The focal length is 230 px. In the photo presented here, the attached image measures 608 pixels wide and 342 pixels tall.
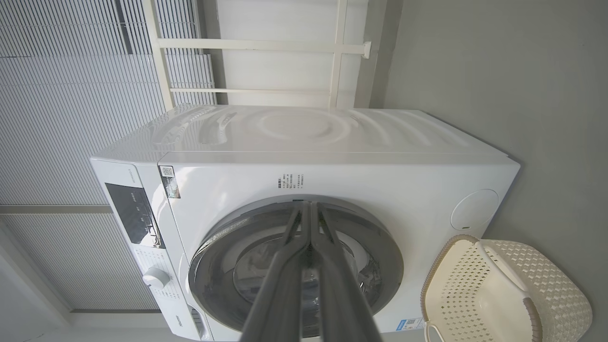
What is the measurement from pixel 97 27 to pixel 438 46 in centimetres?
155.8

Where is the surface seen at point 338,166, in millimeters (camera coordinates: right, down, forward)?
(62, -40, 414)

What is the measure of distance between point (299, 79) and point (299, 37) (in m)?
0.195

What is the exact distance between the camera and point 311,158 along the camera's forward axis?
16.80 inches

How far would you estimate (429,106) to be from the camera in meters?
0.773

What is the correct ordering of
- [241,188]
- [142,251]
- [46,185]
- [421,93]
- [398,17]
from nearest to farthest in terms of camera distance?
[241,188] → [142,251] → [421,93] → [398,17] → [46,185]

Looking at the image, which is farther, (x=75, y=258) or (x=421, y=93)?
(x=75, y=258)

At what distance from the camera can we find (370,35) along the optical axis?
1103mm

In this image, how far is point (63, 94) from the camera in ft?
4.133

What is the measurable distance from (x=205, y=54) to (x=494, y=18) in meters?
1.240

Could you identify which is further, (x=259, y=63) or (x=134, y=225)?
(x=259, y=63)

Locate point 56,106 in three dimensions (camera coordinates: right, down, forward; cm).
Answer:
(-143.0, -48.2, 128.8)

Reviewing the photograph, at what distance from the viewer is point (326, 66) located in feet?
4.099

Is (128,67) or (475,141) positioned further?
(128,67)

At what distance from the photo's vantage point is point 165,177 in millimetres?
403

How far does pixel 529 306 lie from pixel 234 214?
479 millimetres

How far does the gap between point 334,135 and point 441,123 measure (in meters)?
0.380

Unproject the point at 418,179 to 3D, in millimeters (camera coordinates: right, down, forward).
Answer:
(216, -19, 438)

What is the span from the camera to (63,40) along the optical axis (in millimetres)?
1131

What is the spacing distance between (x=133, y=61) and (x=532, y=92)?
1.633 metres

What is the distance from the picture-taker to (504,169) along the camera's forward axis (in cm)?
44.5

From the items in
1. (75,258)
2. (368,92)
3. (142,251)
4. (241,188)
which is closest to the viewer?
(241,188)

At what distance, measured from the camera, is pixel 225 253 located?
0.469 m
